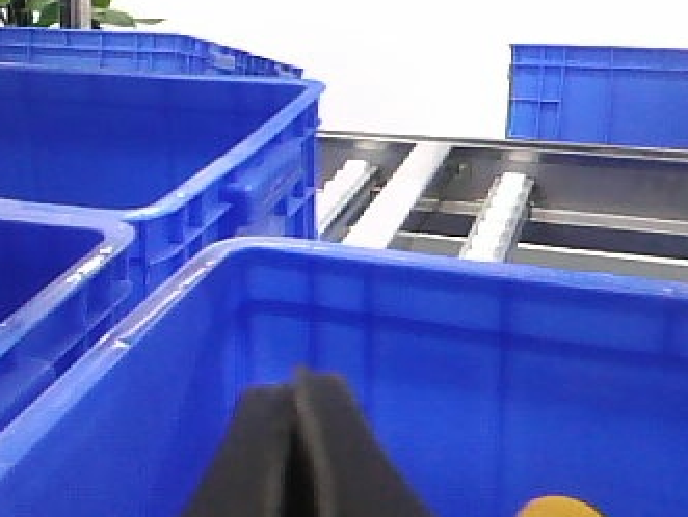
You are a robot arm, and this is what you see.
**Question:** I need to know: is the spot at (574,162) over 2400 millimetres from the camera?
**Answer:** no

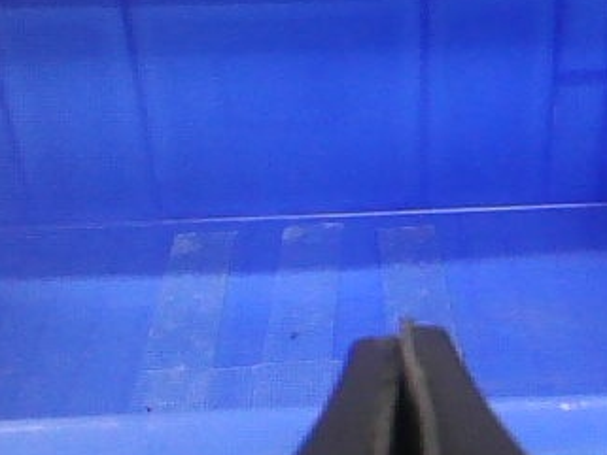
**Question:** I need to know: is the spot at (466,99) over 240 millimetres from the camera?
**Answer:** yes

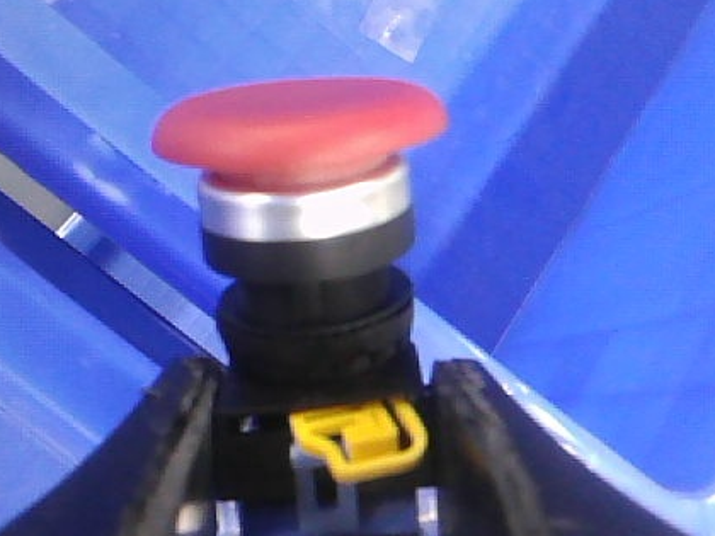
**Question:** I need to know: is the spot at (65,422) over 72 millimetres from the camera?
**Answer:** yes

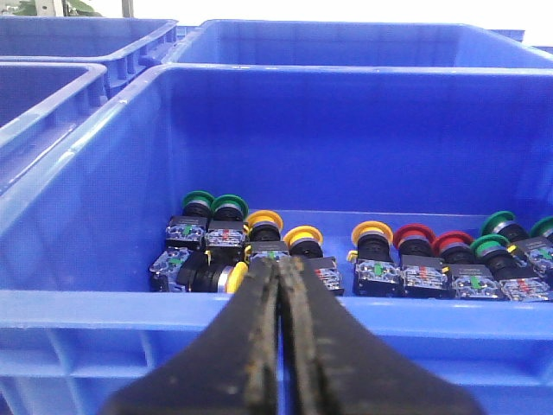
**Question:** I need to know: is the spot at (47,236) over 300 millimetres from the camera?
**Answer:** no

